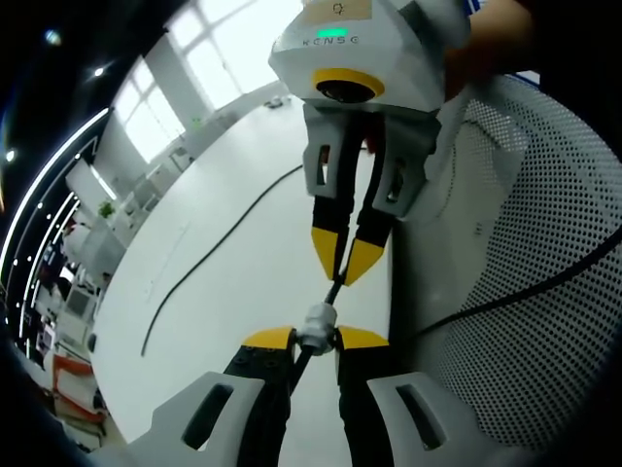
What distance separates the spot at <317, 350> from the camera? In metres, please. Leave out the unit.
0.105
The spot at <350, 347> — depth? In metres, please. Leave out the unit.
0.082
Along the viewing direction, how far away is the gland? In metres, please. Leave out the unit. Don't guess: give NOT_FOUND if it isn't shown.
0.109
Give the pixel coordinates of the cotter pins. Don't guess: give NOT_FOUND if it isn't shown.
NOT_FOUND
